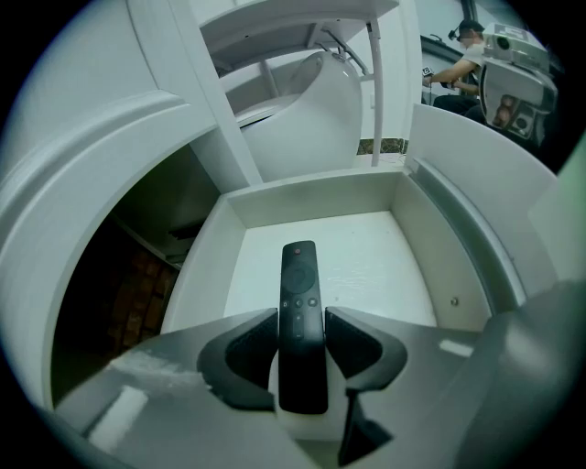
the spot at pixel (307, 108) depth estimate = 0.329 meters
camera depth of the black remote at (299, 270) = 0.119 meters
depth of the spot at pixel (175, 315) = 0.076 meters
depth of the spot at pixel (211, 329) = 0.064 meters
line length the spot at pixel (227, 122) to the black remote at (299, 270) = 0.174 meters
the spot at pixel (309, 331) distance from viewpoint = 0.098 meters
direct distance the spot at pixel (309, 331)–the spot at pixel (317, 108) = 0.534 meters
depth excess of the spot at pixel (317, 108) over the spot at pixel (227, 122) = 0.220 meters
